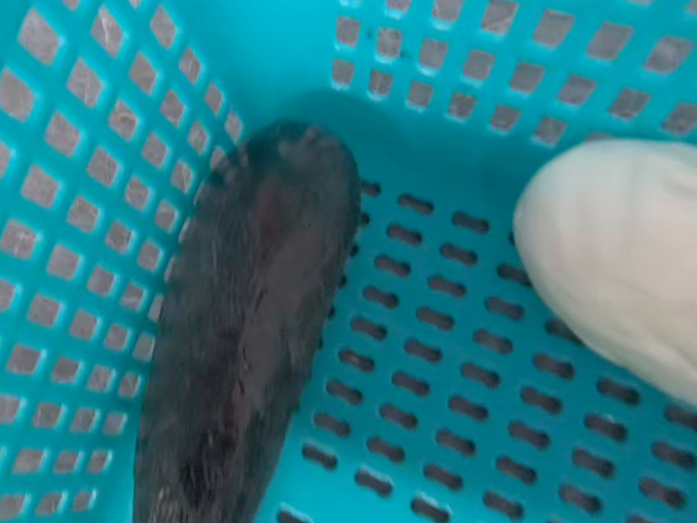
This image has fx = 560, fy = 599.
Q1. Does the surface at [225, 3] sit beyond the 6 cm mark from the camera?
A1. Yes

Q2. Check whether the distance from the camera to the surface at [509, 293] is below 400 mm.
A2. Yes

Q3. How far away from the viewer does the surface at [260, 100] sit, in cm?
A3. Around 16.0 cm

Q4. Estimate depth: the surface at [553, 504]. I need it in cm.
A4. Around 15.8 cm

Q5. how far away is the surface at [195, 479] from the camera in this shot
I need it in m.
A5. Around 0.122 m

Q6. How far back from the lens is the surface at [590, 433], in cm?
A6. Around 16.2 cm

